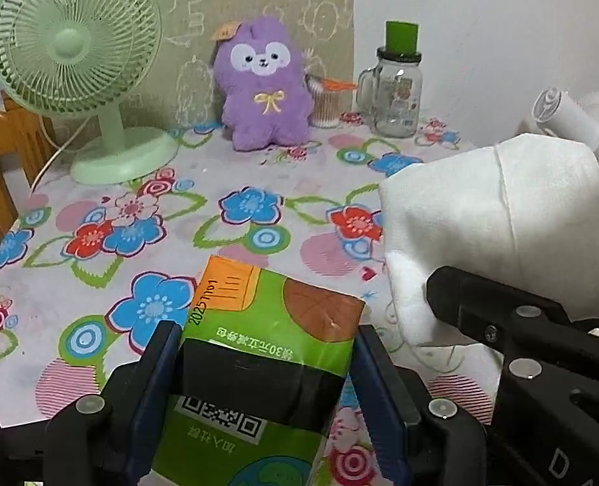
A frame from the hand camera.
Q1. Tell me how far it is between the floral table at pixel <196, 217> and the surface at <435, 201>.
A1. 0.343 metres.

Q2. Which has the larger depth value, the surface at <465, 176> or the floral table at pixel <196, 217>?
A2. The floral table at pixel <196, 217>.

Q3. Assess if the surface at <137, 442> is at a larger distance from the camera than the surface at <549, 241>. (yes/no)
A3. No.

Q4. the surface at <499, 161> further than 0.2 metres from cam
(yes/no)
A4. No.

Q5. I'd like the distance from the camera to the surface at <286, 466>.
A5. 0.089 metres.

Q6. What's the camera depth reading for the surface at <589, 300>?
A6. 0.098 metres.

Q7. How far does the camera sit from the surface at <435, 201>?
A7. 0.129 metres.

